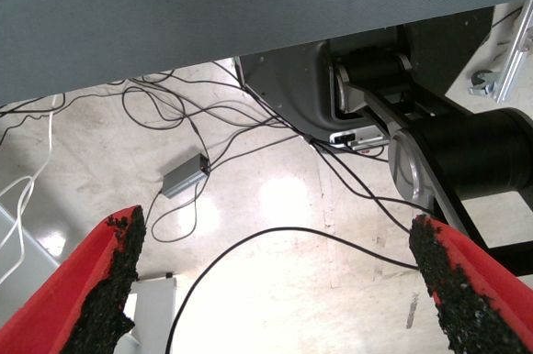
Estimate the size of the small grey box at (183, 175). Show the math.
True size ≈ 23.3 cm
Edge pixels: (162, 189), (207, 162)
Size in pixels = √((207 − 162)² + (189 − 162)²) = 52 px
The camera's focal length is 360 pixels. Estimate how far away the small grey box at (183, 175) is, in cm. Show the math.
Distance from the camera = focal length × true size / size in pixels = 360 × 23.3 / 52 = 161.3 cm
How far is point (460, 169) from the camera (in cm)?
49.1
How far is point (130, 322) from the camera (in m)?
0.08
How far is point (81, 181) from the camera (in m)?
1.59
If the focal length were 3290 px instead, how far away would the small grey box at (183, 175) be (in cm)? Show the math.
Distance from the camera = focal length × true size / size in pixels = 3290 × 23.3 / 52 = 1474.2 cm
